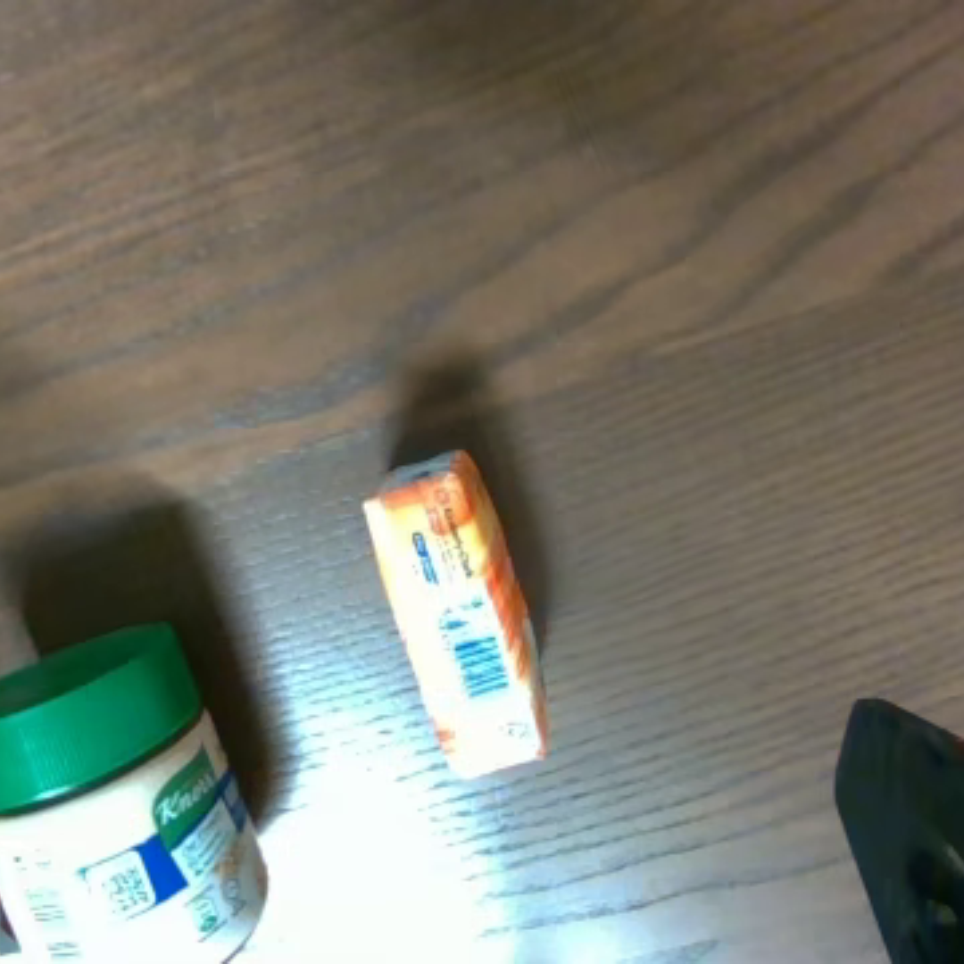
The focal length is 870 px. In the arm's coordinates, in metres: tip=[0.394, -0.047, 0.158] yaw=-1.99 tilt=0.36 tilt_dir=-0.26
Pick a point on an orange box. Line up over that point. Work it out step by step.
Orange box: pixel (443, 558)
Spot straight below the gripper: (408, 589)
Error right in the image: about 0.008 m
Error up in the image: about 0.008 m
Image right, in the arm's axes = (cos(yaw), sin(yaw)) = (cos(-1.99), sin(-1.99)) = (-0.407, -0.913)
Image up, in the arm's axes = (-sin(yaw), cos(yaw)) = (0.913, -0.407)
Move = error right * image right + error up * image up = 0.008 * (-0.407, -0.913) + 0.008 * (0.913, -0.407) = (0.004, -0.011) m
Target = tip + move = (0.394, -0.047) + (0.004, -0.011) = (0.398, -0.058) m
Distance to move = sqrt(0.004^2 + (-0.011)^2) = 0.012 m
Lined up already (within 0.02 m)? 0.012 < 0.02, so yes
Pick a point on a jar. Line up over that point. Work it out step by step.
Jar: pixel (108, 815)
Spot straight below the gripper: (408, 589)
Error right in the image: about -0.072 m
Error up in the image: about -0.055 m
Image right, in the arm's axes = (cos(yaw), sin(yaw)) = (cos(-1.99), sin(-1.99)) = (-0.407, -0.913)
Image up, in the arm's axes = (-sin(yaw), cos(yaw)) = (0.913, -0.407)
Move = error right * image right + error up * image up = -0.072 * (-0.407, -0.913) + (-0.055) * (0.913, -0.407) = (-0.021, 0.088) m
Target = tip + move = (0.394, -0.047) + (-0.021, 0.088) = (0.373, 0.041) m
Distance to move = sqrt((-0.021)^2 + 0.088^2) = 0.090 m
Lined up already (within 0.02 m)? 0.090 >= 0.02, so no
